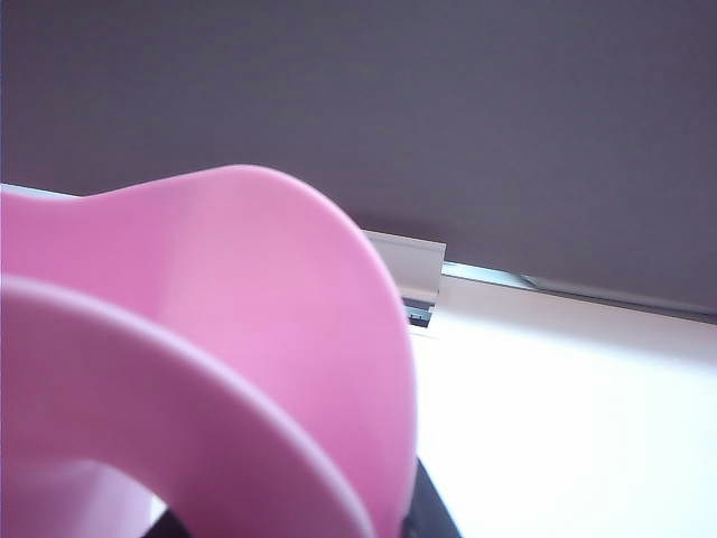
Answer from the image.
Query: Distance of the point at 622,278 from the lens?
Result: approx. 56.5 cm
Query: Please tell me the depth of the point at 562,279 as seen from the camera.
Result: approx. 58.1 cm
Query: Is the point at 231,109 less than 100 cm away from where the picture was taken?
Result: yes
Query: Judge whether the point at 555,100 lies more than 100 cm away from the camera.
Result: no
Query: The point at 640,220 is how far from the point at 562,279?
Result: approx. 10.0 cm
